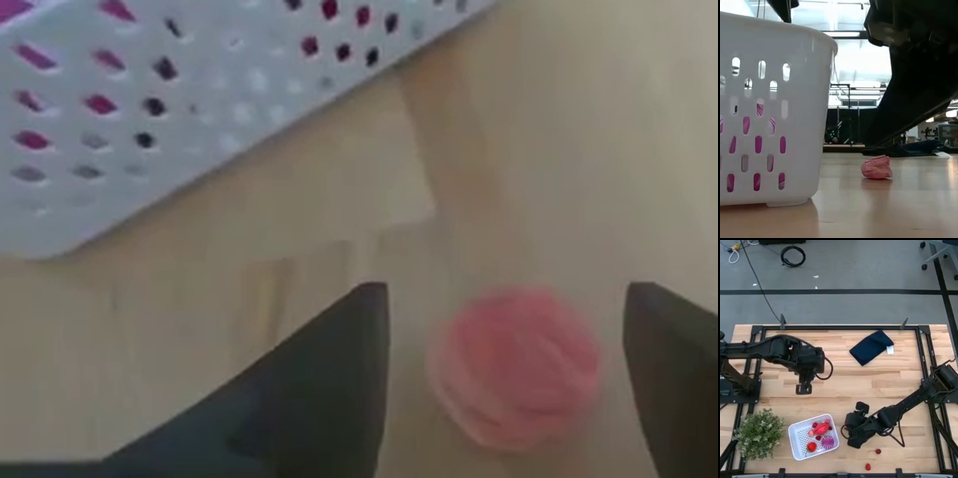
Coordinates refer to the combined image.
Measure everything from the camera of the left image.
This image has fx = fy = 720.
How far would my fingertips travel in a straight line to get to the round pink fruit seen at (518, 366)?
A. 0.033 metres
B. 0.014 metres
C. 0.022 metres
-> A
